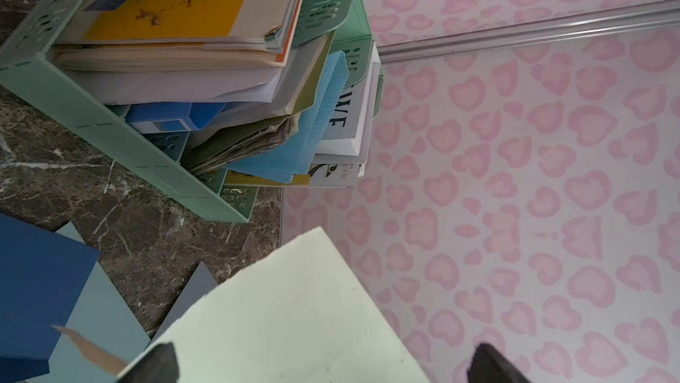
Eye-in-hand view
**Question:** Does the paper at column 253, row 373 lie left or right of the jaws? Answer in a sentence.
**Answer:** The paper at column 253, row 373 lies to the gripper's left.

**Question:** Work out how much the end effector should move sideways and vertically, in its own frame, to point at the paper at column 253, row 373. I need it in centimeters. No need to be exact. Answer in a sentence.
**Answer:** It's 3 cm to the left and 5 cm down in the gripper's frame.

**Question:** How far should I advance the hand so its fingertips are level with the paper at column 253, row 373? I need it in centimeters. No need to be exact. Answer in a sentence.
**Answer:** Measured along the approach axis, the fingertips are short of the paper at column 253, row 373 by 3 cm.

